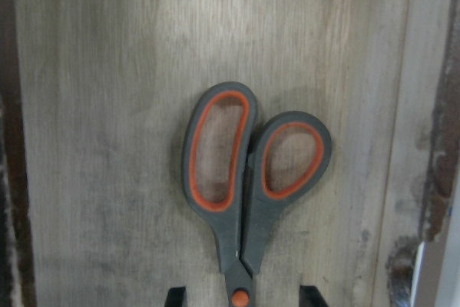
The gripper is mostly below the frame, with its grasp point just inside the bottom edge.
**Question:** Robot: what's my move to the handle located at (222, 213) in my own frame, on all axes?
**Answer:** 0.9 cm to the left, 3.4 cm up and 3.8 cm forward

